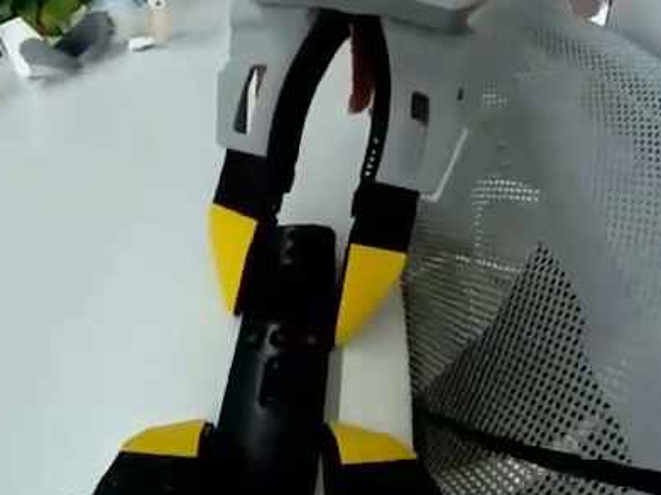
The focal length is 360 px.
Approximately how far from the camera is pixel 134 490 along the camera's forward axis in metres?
0.06

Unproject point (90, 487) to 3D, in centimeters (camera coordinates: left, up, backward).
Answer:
(8.6, -9.3, -9.0)

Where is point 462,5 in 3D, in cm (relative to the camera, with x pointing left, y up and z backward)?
(-3.8, 6.3, -7.4)

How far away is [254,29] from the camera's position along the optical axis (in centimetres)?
10.8

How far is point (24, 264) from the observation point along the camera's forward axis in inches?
6.13

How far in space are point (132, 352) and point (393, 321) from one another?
0.12 m

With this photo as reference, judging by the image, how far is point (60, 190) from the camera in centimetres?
20.6

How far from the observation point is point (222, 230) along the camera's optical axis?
0.429 feet

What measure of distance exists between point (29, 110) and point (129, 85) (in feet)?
0.48

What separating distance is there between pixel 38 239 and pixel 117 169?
8.2 centimetres

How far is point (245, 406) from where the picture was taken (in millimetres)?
106

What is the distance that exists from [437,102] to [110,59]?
57.4cm

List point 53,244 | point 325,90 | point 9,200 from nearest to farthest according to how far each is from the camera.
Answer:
point 53,244 < point 9,200 < point 325,90

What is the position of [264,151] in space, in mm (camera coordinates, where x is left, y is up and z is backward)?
(22, 34, -121)

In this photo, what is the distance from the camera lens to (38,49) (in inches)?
12.84

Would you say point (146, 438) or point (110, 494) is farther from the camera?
point (146, 438)

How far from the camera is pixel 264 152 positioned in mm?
121

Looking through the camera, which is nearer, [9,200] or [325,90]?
[9,200]

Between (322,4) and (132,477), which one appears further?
(322,4)

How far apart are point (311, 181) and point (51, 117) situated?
322 millimetres

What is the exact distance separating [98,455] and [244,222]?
0.362 ft

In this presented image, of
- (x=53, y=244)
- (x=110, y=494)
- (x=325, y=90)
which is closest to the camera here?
(x=110, y=494)

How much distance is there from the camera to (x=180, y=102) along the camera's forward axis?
0.32m
